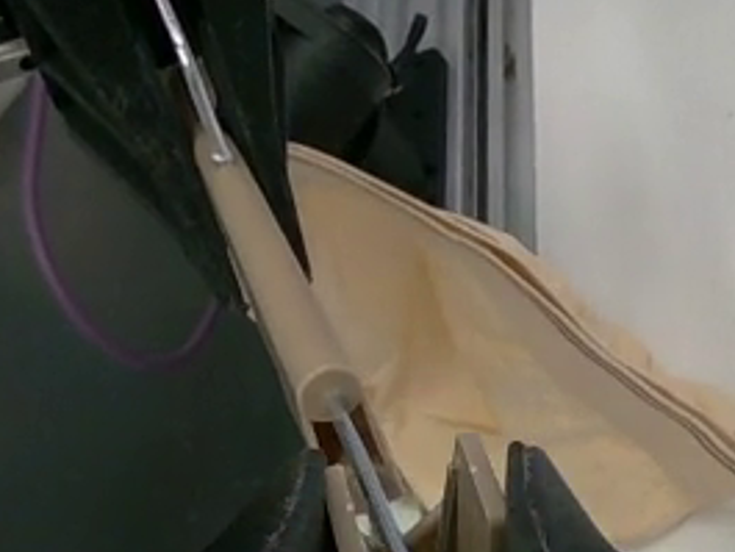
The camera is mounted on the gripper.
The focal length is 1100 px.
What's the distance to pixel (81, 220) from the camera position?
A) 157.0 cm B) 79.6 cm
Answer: B
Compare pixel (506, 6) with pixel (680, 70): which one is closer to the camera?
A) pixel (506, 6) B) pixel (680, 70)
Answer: B
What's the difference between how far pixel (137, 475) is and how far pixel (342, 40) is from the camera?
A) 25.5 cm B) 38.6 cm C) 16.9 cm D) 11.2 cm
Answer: D
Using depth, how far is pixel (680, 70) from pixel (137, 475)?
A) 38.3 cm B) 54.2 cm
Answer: A
